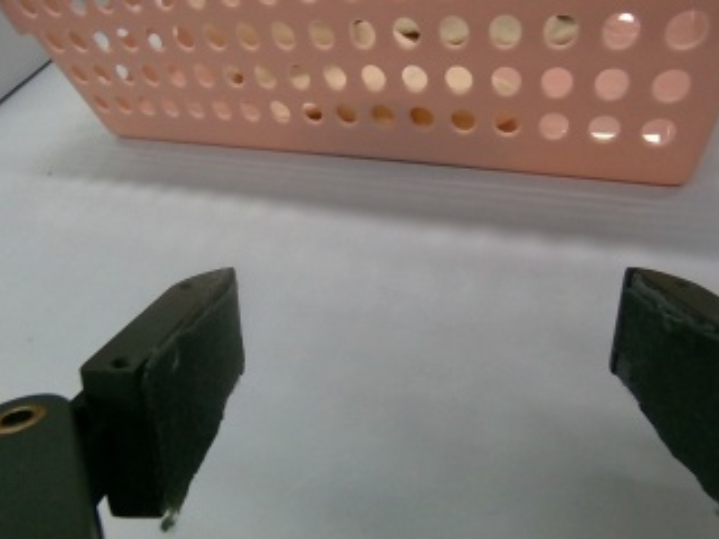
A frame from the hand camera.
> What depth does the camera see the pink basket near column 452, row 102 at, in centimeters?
Roughly 16.0 centimeters.
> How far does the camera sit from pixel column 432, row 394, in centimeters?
Roughly 12.8 centimeters.
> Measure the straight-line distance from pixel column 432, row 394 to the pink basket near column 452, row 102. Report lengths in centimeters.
Roughly 9.5 centimeters.
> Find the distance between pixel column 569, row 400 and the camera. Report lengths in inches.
Roughly 4.6 inches.
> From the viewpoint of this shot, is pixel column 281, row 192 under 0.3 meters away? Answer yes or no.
Yes.
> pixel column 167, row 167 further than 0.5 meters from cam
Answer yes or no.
No.
